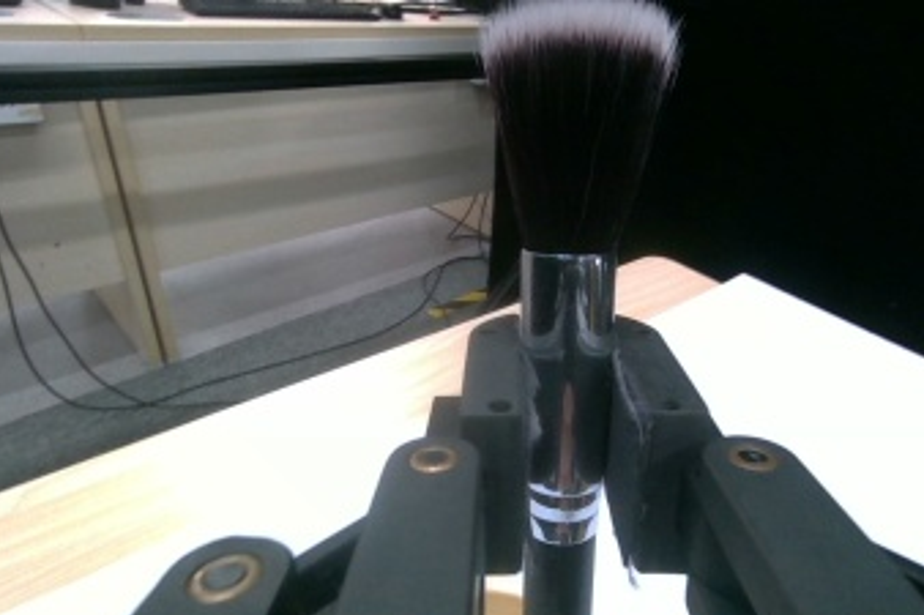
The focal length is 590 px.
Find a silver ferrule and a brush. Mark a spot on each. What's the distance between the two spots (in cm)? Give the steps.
Silver ferrule: pixel (569, 280), depth ≈ 8.7 cm
Brush: pixel (580, 56), depth ≈ 7.5 cm
Gap in the image plane ≈ 2.7 cm
Depth gap = 8.7 - 7.5 = 1.2 cm
Total distance = √(gap in the image plane² + depth gap²) = √(2.7² + 1.2²) = 3.0 cm
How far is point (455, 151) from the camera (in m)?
1.757
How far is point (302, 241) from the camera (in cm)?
166.8
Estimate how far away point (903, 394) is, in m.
0.442
